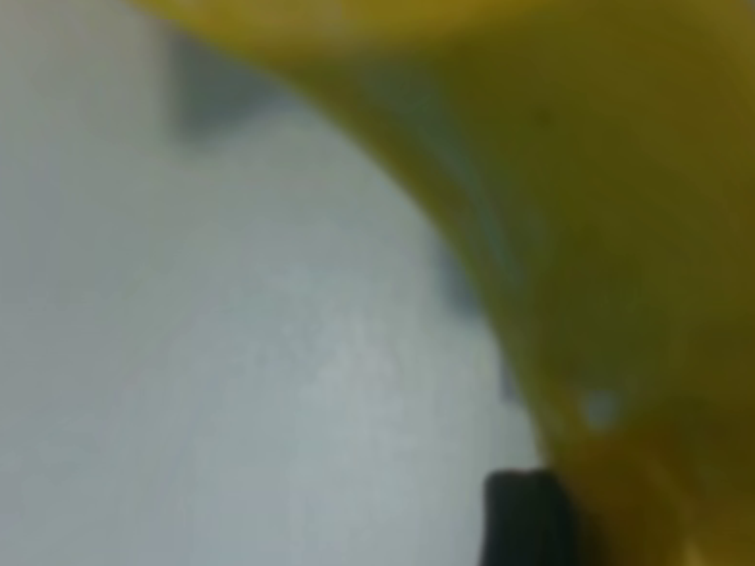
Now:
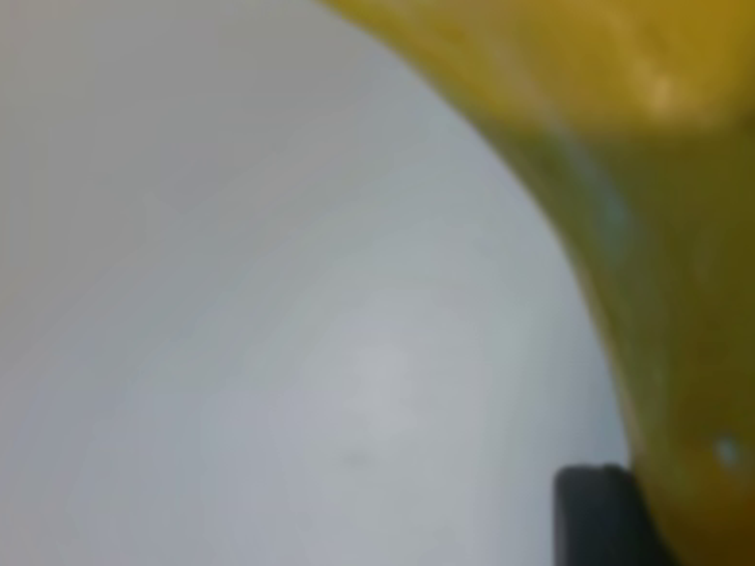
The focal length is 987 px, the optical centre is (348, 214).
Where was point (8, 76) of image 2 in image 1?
out of view
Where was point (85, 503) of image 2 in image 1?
out of view
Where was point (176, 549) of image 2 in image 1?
out of view
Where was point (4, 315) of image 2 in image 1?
out of view
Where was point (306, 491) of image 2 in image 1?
out of view
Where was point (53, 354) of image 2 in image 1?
out of view
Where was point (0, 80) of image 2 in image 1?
out of view
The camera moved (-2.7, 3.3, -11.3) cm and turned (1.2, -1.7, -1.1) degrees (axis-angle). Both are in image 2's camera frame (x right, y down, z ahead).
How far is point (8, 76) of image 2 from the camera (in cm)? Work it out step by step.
Match in image 1: out of view, so can't triangulate
Depth ≈ 16.2 cm
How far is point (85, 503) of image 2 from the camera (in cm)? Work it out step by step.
Match in image 1: out of view, so can't triangulate
Depth ≈ 17.5 cm
